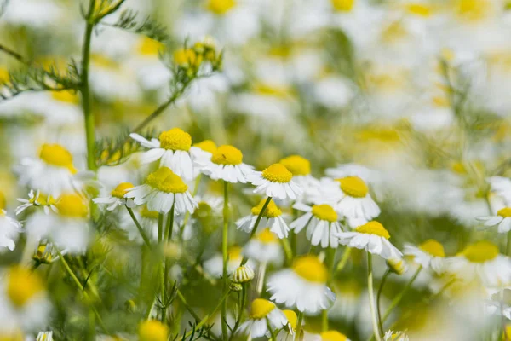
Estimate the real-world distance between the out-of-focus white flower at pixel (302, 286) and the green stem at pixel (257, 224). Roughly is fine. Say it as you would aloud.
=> twenty-three millimetres
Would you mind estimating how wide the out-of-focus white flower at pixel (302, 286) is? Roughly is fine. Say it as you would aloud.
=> nineteen millimetres
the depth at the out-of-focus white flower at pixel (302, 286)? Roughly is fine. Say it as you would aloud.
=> two hundred forty-two millimetres
